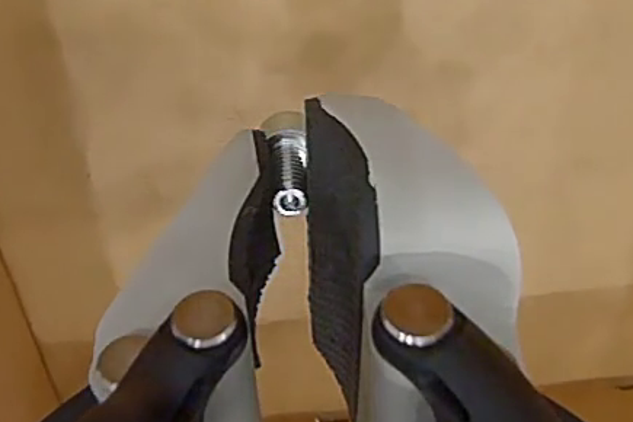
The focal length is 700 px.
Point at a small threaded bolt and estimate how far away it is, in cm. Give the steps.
Pixel: (290, 143)
Edges: (281, 112), (291, 215)
Size in the image = sqrt((291 - 281)^2 + (215 - 112)^2) = 103 px
Real size ≈ 1.9 cm
Distance = focal length * real size / size in the image = 700 * 1.9 / 103 = 12.9 cm
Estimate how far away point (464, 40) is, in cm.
15.0
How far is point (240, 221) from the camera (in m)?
0.11
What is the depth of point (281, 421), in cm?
21.0
